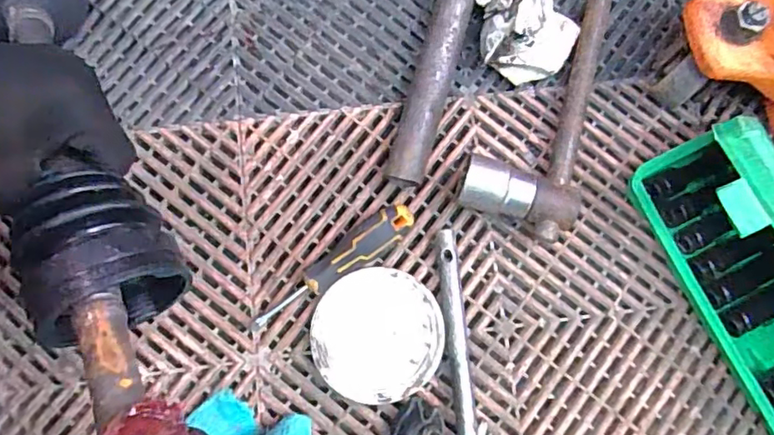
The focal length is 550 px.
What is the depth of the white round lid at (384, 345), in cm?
43.8
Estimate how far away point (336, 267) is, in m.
0.422
